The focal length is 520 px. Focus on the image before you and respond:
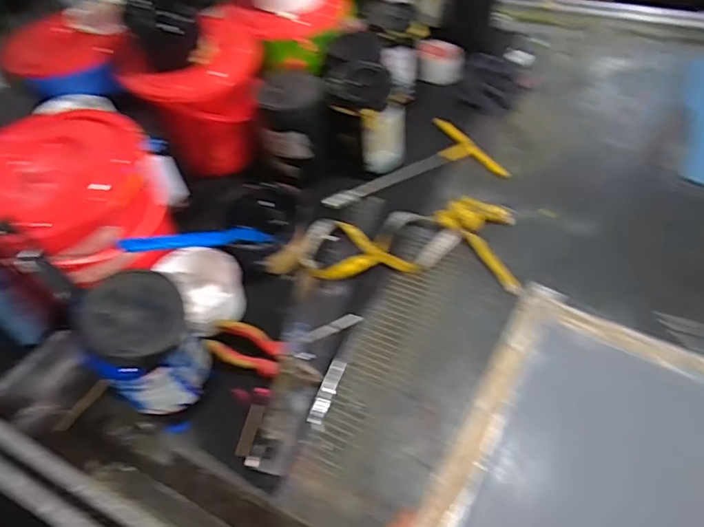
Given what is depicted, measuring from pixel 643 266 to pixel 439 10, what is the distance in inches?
26.28

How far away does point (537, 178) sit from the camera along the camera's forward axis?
83.7 centimetres

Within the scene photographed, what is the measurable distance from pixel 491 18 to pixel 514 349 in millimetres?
792

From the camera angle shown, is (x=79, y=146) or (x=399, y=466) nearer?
(x=399, y=466)

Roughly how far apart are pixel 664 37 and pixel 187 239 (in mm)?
1024

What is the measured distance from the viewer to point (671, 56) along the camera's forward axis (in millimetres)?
1015

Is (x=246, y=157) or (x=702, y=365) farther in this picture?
(x=246, y=157)

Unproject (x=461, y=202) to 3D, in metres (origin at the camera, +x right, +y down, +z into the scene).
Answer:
(0.167, -0.093, 0.792)

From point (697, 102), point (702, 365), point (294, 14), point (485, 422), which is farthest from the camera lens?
point (697, 102)

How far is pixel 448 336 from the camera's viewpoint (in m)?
0.689

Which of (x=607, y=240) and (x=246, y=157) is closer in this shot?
(x=607, y=240)

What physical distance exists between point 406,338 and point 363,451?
0.521ft

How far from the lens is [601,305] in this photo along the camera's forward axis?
713 mm

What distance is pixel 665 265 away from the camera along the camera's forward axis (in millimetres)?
735

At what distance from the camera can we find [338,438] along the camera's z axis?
623mm

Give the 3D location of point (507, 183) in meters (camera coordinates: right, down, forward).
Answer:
(0.252, -0.130, 0.846)

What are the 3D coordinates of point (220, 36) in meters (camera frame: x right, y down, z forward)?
(-0.200, -0.346, 0.796)

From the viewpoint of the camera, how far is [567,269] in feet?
2.469

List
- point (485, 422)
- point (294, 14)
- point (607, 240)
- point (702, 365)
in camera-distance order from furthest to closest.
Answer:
point (294, 14) → point (607, 240) → point (702, 365) → point (485, 422)

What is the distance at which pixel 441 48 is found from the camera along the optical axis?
1.019 m

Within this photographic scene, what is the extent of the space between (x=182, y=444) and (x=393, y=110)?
0.562 metres

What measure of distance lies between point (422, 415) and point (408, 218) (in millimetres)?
307

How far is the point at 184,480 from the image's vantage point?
1.341m
